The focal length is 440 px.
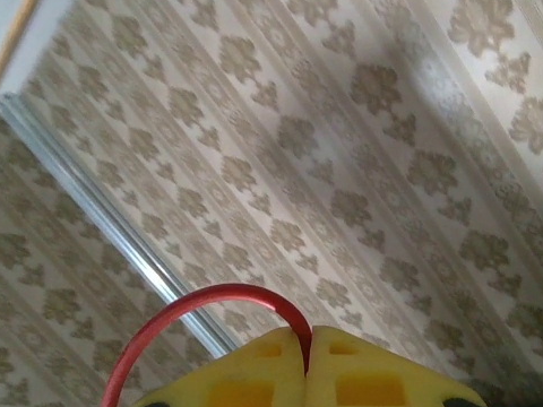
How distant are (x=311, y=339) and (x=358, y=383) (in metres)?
0.014

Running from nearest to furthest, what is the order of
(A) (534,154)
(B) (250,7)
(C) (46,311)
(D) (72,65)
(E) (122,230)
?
(A) (534,154) → (B) (250,7) → (D) (72,65) → (C) (46,311) → (E) (122,230)

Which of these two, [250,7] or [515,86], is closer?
[515,86]

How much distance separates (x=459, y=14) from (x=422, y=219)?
0.278 metres

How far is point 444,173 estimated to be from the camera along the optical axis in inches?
21.79

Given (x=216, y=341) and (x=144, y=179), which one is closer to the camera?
(x=144, y=179)

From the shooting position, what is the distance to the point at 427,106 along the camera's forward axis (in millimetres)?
517

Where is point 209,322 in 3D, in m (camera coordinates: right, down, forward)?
(-0.135, 0.264, 1.002)

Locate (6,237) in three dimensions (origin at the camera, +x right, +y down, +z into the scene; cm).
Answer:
(-47.9, 6.2, 82.8)

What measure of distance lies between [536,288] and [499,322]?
3.49 inches

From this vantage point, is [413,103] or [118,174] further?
[118,174]

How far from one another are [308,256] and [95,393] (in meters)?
0.470

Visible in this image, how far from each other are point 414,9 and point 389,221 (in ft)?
0.965

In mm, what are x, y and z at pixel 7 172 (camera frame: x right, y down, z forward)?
(-499, -60, 860)

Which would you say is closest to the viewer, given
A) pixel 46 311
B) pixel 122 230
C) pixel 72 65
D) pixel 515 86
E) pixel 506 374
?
pixel 515 86

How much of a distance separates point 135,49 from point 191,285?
20.15 inches

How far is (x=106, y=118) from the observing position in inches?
31.82

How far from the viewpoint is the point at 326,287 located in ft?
2.564

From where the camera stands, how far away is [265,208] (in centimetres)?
74.7

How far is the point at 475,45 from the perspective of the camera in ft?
1.487

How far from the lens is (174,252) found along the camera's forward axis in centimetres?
94.5

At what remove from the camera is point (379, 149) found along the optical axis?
581 millimetres

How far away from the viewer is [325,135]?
60.9cm
